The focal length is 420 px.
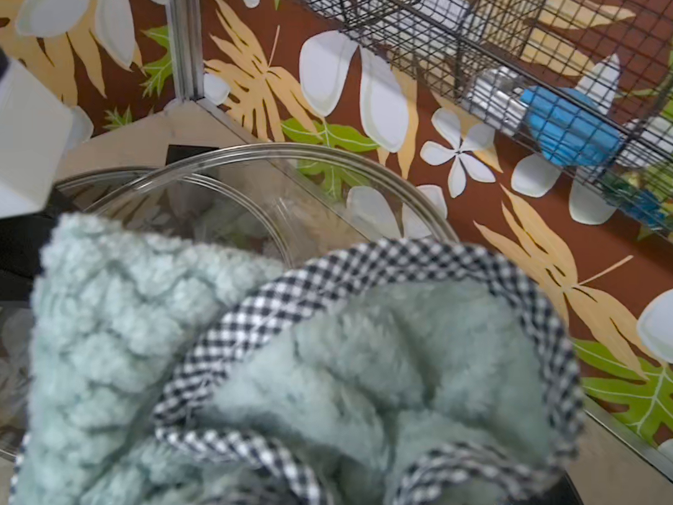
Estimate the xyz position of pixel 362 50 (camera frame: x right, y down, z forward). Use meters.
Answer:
(0.031, -0.226, 0.524)

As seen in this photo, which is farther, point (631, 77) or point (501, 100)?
point (631, 77)

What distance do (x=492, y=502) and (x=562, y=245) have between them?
1.509ft

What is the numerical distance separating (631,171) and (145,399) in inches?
12.70

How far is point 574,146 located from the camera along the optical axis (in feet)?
0.950

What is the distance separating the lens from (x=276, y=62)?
0.627 m

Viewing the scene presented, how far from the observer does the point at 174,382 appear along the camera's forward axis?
7.3 centimetres

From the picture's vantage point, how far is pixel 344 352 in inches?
2.95

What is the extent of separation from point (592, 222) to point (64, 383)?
0.486 meters

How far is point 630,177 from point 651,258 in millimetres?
184

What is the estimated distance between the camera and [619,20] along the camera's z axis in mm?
351

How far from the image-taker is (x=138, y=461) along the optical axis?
6.9 centimetres

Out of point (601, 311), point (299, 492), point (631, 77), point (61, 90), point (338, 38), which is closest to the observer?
point (299, 492)

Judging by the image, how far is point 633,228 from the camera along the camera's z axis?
0.417m

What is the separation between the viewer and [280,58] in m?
0.617

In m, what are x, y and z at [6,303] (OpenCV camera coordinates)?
(-0.130, 0.019, 0.161)

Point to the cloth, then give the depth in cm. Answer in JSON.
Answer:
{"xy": [250, 393], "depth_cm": 7.3}
